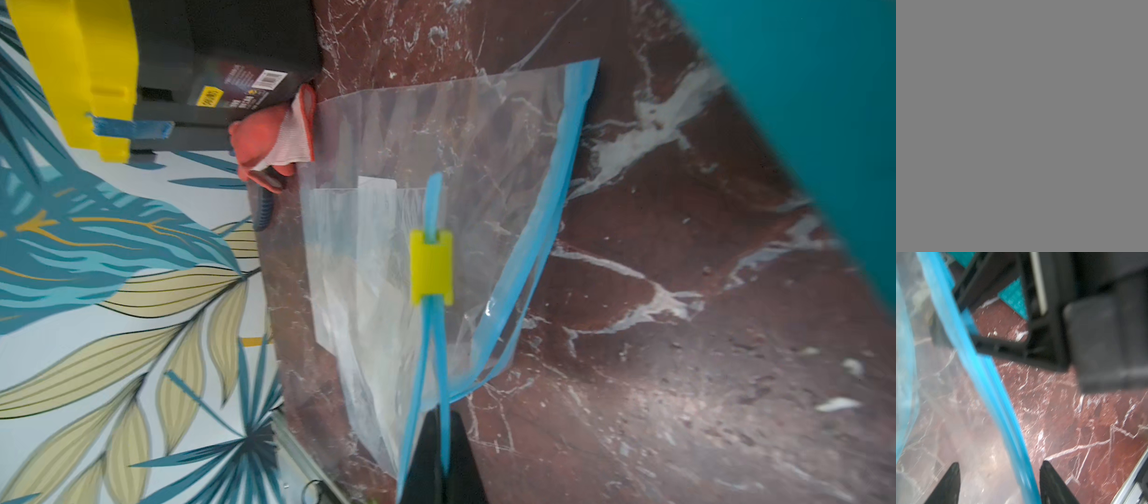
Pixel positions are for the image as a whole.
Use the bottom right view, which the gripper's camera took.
[request] What is the distance between the surface at x=1101, y=401 and the surface at x=920, y=362, measured point to point? In inches, please. Roughly is fine. Number only.
[reply] 12
[request] From the surface at x=967, y=280, how far is the surface at x=1036, y=486? In inches, please. Roughly is fine. Number only.
[reply] 4
[request] What's the distance to the surface at x=1101, y=401 from the camera position? In inches, please. Roughly is fine. Number only.
[reply] 13
